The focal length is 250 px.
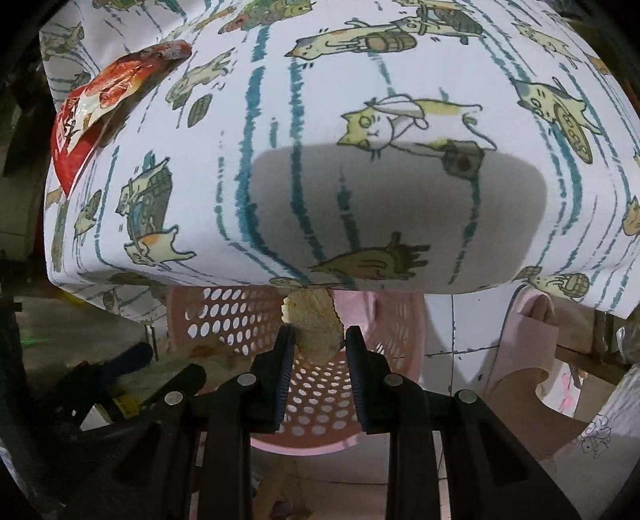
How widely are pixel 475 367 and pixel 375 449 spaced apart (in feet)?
0.763

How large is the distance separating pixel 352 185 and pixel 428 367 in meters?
0.382

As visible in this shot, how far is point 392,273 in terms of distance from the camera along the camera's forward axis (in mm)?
85

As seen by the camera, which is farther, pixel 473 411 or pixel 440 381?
pixel 440 381

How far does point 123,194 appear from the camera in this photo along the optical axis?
3.54 inches

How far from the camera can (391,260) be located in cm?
7.8

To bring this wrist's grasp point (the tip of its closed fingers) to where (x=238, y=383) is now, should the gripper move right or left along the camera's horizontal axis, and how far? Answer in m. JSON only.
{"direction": "left", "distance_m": 0.029}

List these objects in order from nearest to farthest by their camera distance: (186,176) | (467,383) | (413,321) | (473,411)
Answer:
(473,411)
(186,176)
(413,321)
(467,383)

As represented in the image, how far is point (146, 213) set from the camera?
0.269 feet

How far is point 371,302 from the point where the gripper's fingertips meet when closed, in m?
0.244

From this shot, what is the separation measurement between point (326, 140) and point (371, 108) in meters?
0.018

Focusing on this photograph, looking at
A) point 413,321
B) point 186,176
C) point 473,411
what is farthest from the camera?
point 413,321

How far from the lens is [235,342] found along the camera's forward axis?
0.300 metres

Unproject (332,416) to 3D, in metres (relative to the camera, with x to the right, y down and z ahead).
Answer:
(0.013, 0.148, 0.216)

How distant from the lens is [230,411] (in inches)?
2.37

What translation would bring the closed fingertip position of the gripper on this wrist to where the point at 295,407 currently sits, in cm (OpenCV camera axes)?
(-2.9, 12.1, 12.0)

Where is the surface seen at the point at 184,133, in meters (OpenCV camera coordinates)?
(-0.057, -0.057, 0.081)

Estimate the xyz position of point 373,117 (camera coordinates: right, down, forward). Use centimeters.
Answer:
(1.5, -4.4, 6.0)

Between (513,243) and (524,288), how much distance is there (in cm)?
36.6

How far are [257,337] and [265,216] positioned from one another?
30.7 centimetres

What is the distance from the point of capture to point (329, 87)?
0.212 ft

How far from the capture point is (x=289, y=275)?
0.312 feet

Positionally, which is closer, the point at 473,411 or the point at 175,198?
the point at 473,411

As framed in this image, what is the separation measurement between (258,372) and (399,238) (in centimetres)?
6.8

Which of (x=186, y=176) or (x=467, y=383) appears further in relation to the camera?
(x=467, y=383)

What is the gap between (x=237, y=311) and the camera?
0.318m

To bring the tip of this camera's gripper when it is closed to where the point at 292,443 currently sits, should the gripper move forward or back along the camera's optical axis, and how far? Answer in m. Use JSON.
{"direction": "forward", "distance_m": 0.054}
